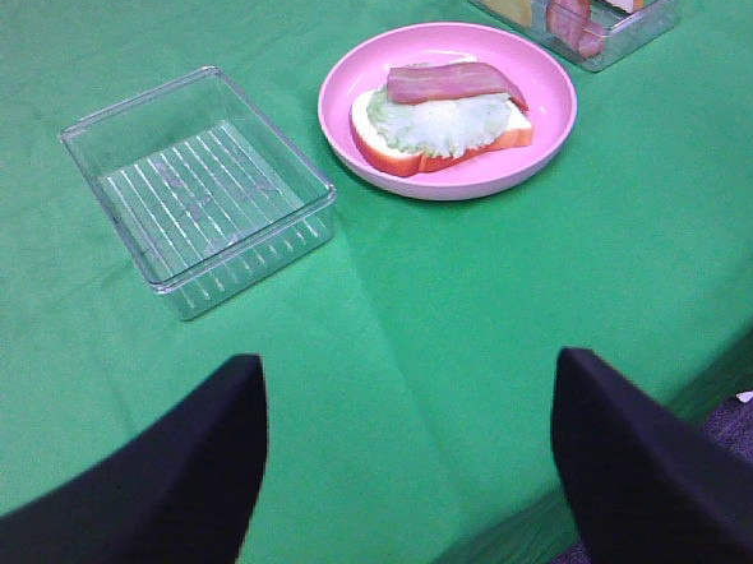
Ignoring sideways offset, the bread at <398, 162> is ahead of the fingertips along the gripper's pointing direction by 372 mm.
